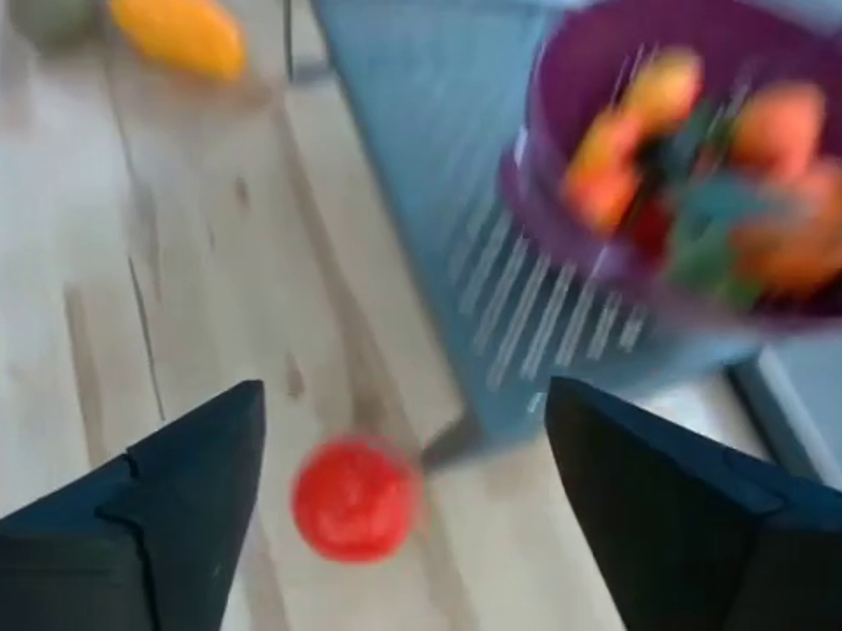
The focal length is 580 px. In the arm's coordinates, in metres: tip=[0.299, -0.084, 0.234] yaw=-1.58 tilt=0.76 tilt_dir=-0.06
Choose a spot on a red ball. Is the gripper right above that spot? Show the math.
Red ball: at (358, 482)
Spot straight below the gripper: (370, 493)
Error right in the image ≈ -0.005 m
Error up in the image ≈ 0.005 m
Image right, in the arm's axes = (cos(yaw), sin(yaw)) = (cos(-1.58), sin(-1.58)) = (-0.009, -1.000)
Image up, in the arm's axes = (-sin(yaw), cos(yaw)) = (1.000, -0.009)
Move = error right × image right + error up × image up = -0.005 × (-0.009, -1.000) + 0.005 × (1.000, -0.009) = (0.005, 0.005) m
New position = tip + move = (0.299, -0.084) + (0.005, 0.005) = (0.304, -0.079) m
Distance to move = √(0.005² + 0.005²) = 0.007 m
Lined up (within 0.02 m)? 0.007 < 0.02, so yes
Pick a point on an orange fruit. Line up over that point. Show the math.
Orange fruit: at (183, 32)
Spot straight below the gripper: (370, 493)
Error right in the image ≈ -0.131 m
Error up in the image ≈ 0.313 m
Image right, in the arm's axes = (cos(yaw), sin(yaw)) = (cos(-1.58), sin(-1.58)) = (-0.009, -1.000)
Image up, in the arm's axes = (-sin(yaw), cos(yaw)) = (1.000, -0.009)
Move = error right × image right + error up × image up = -0.131 × (-0.009, -1.000) + 0.313 × (1.000, -0.009) = (0.314, 0.128) m
New position = tip + move = (0.299, -0.084) + (0.314, 0.128) = (0.613, 0.044) m
Distance to move = √(0.314² + 0.128²) = 0.339 m
Lined up before the move (within 0.02 m)? 0.339 ≥ 0.02, so no
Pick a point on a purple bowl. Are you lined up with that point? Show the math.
Purple bowl: at (767, 49)
Spot straight below the gripper: (370, 493)
Error right in the image ≈ 0.157 m
Error up in the image ≈ 0.166 m
Image right, in the arm's axes = (cos(yaw), sin(yaw)) = (cos(-1.58), sin(-1.58)) = (-0.009, -1.000)
Image up, in the arm's axes = (-sin(yaw), cos(yaw)) = (1.000, -0.009)
Move = error right × image right + error up × image up = 0.157 × (-0.009, -1.000) + 0.166 × (1.000, -0.009) = (0.165, -0.158) m
New position = tip + move = (0.299, -0.084) + (0.165, -0.158) = (0.464, -0.242) m
Distance to move = √(0.165² + (-0.158)²) = 0.228 m
Lined up (within 0.02 m)? 0.228 ≥ 0.02, so no
